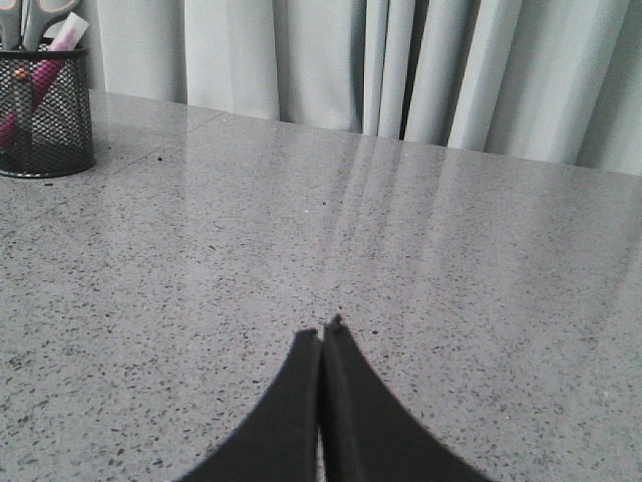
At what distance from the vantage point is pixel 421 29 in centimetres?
62.7

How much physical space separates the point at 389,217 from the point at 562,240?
0.465 feet

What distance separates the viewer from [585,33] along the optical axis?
565 millimetres

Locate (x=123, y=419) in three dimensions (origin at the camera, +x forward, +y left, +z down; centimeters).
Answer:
(19.5, 7.9, 7.4)

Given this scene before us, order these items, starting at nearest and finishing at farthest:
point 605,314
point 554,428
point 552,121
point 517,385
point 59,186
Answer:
point 554,428
point 517,385
point 605,314
point 59,186
point 552,121

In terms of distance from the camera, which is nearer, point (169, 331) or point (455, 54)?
point (169, 331)

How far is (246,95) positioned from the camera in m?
0.667

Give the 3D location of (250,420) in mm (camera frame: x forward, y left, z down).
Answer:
(76, 12, 29)

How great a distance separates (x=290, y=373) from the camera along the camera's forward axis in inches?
3.57

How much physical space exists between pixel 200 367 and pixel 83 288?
9.1cm

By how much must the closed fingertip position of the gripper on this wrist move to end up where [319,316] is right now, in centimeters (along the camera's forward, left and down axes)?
(15.3, 0.4, 1.6)

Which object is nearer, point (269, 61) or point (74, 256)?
point (74, 256)

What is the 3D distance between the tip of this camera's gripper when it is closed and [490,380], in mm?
151

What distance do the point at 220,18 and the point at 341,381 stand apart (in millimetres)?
634

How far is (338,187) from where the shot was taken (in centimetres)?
46.0

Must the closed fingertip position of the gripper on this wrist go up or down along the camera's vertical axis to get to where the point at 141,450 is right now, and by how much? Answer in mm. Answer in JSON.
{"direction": "down", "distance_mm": 50}

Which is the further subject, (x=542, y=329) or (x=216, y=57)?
(x=216, y=57)

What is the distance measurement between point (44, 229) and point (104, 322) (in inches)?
4.46

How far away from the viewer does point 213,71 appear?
664 mm

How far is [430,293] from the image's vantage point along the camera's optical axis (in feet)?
1.004

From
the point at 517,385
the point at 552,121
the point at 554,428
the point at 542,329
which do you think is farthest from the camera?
the point at 552,121

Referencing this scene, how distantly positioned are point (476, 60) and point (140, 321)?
0.523 meters

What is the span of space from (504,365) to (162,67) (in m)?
0.609

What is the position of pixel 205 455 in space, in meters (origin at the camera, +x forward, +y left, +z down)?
(0.185, 0.045, 0.084)

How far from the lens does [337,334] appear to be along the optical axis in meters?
0.108

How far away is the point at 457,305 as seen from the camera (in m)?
0.296

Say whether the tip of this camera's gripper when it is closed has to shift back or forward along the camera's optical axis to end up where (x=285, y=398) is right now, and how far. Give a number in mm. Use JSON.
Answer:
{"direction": "back", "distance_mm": 35}
